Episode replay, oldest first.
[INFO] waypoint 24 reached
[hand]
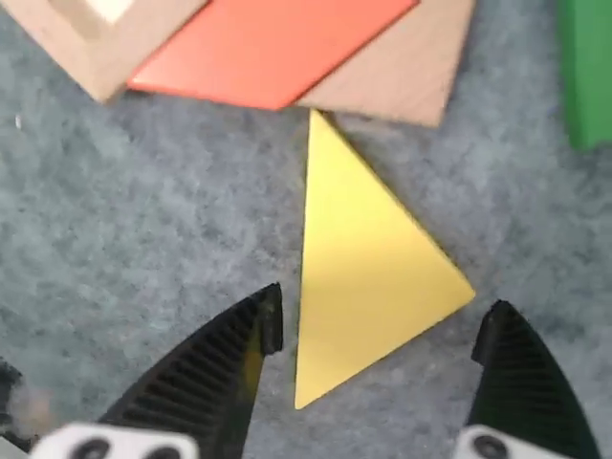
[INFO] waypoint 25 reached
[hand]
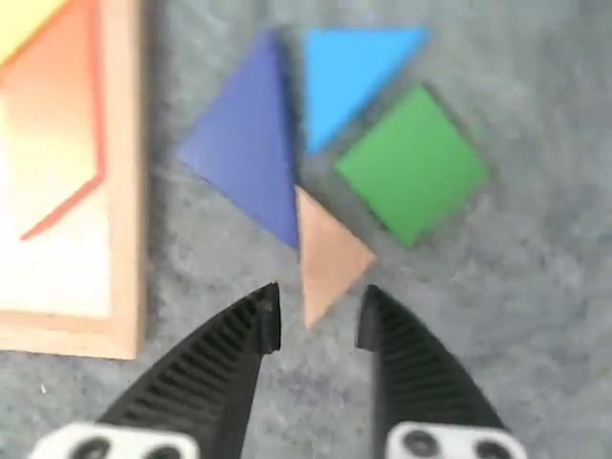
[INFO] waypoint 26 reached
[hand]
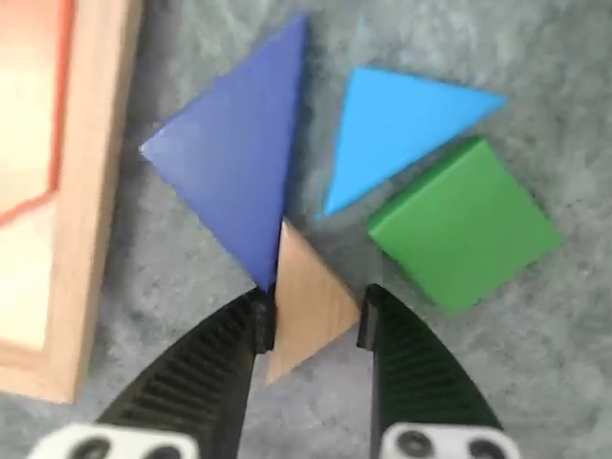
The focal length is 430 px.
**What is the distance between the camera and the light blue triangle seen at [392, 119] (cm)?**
9.9

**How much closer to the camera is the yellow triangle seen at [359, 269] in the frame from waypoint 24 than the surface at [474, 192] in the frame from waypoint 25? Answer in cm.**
2.4

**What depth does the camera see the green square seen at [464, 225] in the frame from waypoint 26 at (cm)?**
10.8

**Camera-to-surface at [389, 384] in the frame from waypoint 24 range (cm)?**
14.9

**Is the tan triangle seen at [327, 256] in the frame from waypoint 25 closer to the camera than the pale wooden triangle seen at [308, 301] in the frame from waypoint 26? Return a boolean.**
False

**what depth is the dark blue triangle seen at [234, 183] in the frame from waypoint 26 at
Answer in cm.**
10.1

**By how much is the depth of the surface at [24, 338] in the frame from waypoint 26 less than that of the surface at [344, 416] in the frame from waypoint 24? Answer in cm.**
3.4

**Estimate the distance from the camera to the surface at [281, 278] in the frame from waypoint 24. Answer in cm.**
13.2

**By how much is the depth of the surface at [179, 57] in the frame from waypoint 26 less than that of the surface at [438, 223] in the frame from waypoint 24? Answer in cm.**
2.2

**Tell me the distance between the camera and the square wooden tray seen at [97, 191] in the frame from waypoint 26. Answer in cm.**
9.9

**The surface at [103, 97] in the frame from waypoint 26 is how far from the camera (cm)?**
9.2

